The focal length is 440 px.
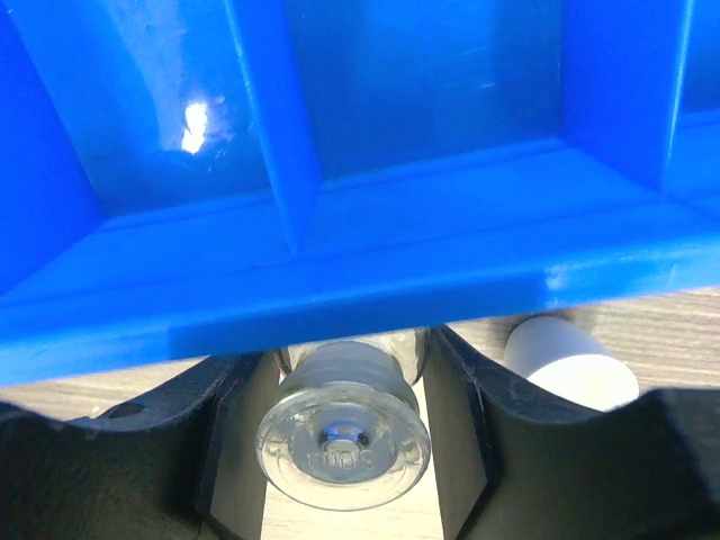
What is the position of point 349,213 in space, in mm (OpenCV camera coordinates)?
(-3, -16, 119)

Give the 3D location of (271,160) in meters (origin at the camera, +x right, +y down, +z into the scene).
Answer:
(-0.019, -0.023, 0.092)

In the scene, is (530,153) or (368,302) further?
(530,153)

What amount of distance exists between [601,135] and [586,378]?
3.32 inches

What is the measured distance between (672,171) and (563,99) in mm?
48

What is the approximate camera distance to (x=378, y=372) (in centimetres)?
10.0

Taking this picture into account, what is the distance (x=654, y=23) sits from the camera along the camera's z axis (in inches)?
3.46

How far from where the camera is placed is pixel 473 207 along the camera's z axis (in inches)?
4.17

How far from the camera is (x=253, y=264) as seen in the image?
0.10m

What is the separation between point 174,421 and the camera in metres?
0.06

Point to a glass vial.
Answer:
(340,425)

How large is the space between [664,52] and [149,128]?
0.478 feet

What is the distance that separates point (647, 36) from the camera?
0.297ft

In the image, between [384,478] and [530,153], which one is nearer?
[384,478]

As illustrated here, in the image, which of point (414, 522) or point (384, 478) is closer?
point (384, 478)

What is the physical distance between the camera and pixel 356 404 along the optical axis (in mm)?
93

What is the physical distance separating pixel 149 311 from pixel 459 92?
11.2 centimetres

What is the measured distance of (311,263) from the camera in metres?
0.10
